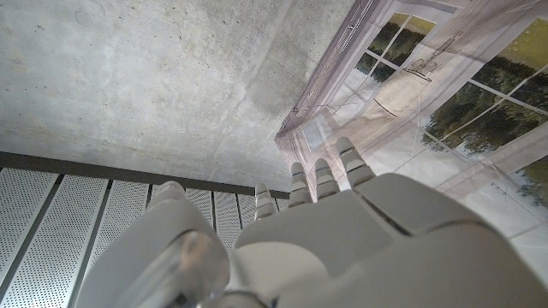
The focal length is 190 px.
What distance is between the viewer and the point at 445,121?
43.9 centimetres

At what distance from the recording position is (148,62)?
807 millimetres

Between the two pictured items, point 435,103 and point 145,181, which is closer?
point 435,103

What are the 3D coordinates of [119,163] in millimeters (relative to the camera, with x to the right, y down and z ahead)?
(-873, 26, 1104)

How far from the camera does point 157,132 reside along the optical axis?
1034 millimetres

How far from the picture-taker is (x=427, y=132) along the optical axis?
45.6 cm

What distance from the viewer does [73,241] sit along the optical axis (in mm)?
832

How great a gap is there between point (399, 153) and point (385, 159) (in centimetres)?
3.3

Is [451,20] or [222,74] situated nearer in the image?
[451,20]

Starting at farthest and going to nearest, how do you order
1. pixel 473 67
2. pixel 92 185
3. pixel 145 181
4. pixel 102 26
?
1. pixel 145 181
2. pixel 92 185
3. pixel 102 26
4. pixel 473 67

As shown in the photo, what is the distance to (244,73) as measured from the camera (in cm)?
94.4

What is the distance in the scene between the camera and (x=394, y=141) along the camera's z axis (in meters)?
0.504

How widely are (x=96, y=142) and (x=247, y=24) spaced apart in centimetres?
93.4

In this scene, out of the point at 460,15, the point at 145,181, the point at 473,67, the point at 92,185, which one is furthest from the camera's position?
the point at 145,181

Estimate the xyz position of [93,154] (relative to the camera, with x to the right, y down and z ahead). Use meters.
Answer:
(-0.945, -0.023, 1.021)

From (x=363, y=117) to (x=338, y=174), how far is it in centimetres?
19.6

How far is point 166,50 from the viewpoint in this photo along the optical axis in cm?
79.4

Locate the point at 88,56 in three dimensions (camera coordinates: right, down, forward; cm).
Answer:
(-70.7, -36.6, 74.2)

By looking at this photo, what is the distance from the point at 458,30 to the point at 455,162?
332 millimetres

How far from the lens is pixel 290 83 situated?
1051 mm

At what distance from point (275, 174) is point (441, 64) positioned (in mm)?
1200

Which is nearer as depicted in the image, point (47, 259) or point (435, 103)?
point (435, 103)

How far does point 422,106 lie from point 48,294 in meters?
1.377
